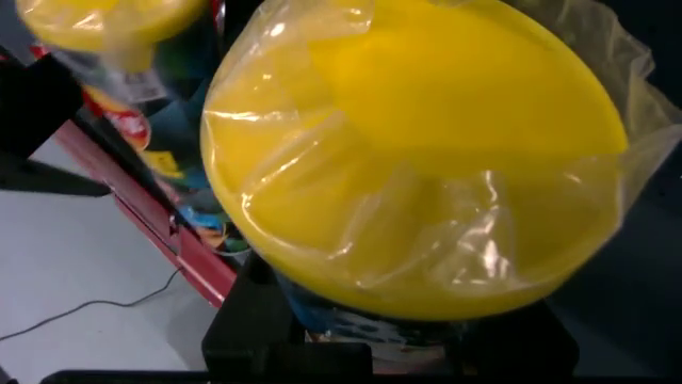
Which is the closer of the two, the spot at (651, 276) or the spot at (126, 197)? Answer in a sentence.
Measured from the camera, the closer of the spot at (651, 276) and the spot at (126, 197) is the spot at (651, 276).
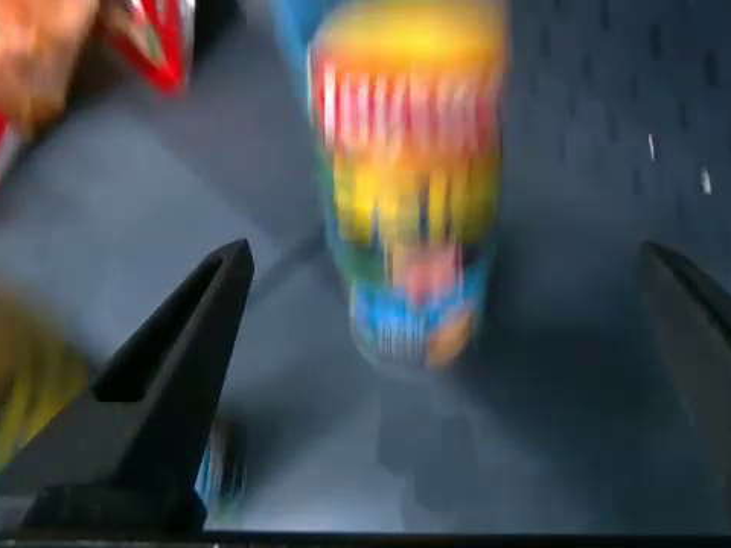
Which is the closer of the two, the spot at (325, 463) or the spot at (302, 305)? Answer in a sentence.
Measured from the camera, the closer of the spot at (325, 463) and the spot at (302, 305) is the spot at (325, 463).
